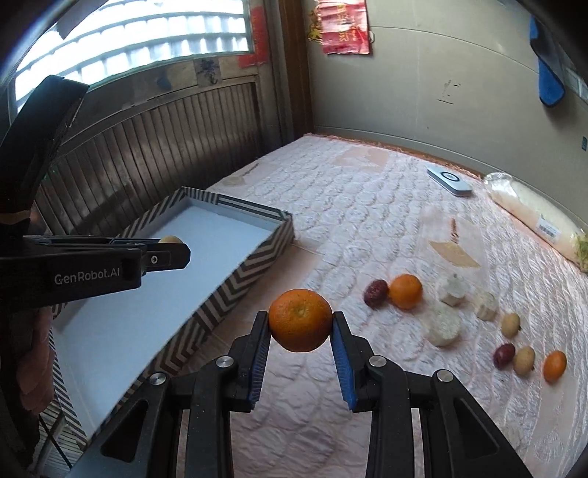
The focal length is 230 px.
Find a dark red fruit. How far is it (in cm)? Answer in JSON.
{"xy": [375, 292], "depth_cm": 19.2}
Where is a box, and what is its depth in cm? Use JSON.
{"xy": [243, 271], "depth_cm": 20.1}
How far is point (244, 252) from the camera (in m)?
0.259
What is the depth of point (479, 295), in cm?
17.5
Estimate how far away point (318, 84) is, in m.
0.618
